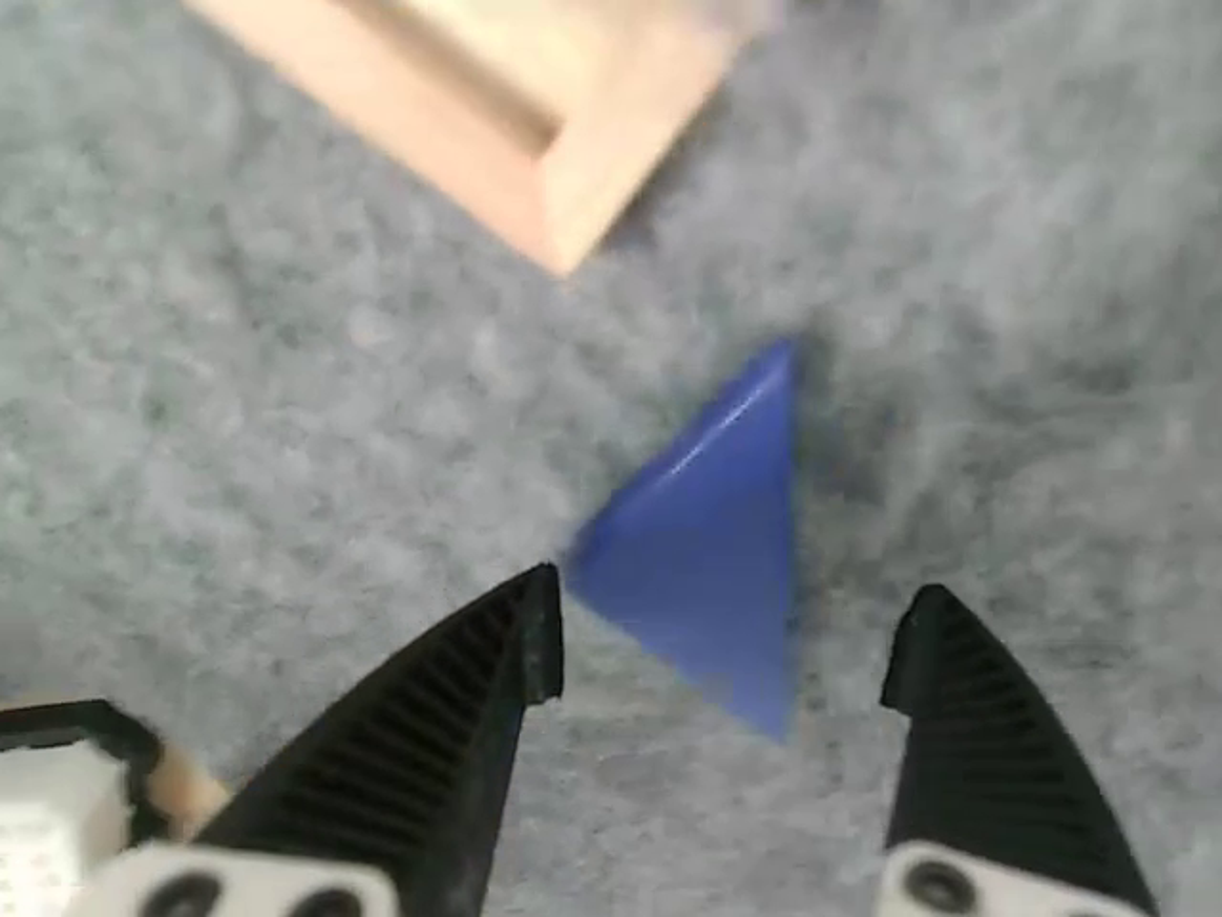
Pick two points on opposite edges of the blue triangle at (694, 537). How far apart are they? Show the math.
True size ≈ 3.3 cm
Endpoints: (575, 537), (793, 538)
Size in the image = √((793 − 575)² + (538 − 537)²) = 218 px
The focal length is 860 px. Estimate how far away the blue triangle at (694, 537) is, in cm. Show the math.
Depth = focal length × true size / size in the image = 860 × 3.3 / 218 = 13.0 cm
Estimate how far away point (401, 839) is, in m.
0.081
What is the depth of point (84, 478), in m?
0.137
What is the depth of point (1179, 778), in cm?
14.4
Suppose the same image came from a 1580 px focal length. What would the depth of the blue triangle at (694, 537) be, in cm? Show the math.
Depth = focal length × true size / size in the image = 1580 × 3.3 / 218 = 23.9 cm
